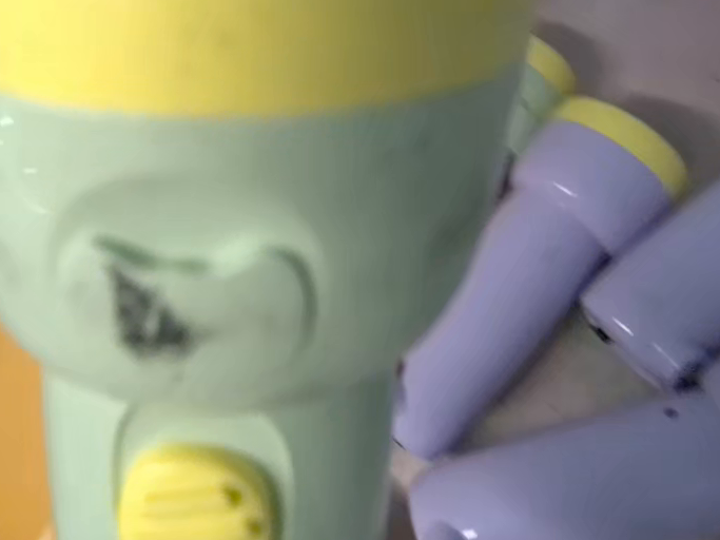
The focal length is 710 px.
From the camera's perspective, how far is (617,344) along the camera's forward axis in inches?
9.54

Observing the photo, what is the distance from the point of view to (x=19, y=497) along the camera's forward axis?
31.0 cm

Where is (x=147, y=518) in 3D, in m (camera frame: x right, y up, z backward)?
(-0.020, -0.021, -0.065)

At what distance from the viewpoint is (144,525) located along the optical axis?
0.213ft

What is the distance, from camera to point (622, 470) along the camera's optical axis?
222mm

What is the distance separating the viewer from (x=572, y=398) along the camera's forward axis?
265 mm

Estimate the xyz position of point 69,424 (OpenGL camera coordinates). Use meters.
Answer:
(-0.028, -0.014, -0.065)

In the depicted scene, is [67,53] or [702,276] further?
[702,276]

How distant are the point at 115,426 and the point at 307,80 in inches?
1.36

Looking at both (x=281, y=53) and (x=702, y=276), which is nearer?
(x=281, y=53)

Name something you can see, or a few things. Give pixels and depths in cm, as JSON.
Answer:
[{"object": "pale green flashlight", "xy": [208, 251], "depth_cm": 5.2}]

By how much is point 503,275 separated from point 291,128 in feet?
0.667

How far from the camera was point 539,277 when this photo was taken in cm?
24.6

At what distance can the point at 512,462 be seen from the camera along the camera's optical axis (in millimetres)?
232

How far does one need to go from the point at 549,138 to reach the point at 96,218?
21.8 centimetres

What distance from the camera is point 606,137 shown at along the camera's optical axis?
0.244m
